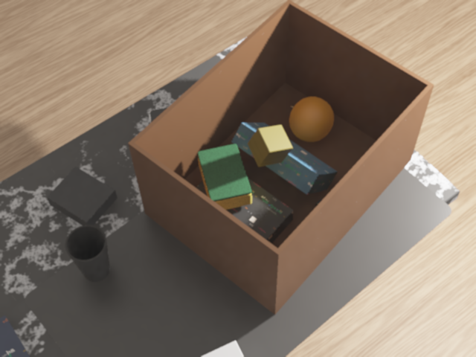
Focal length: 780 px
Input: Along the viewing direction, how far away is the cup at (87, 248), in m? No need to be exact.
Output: 1.3 m.
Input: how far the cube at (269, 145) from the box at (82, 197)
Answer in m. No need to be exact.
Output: 0.4 m.
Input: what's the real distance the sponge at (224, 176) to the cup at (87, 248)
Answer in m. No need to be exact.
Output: 0.3 m.
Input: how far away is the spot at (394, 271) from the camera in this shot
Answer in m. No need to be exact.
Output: 2.0 m.
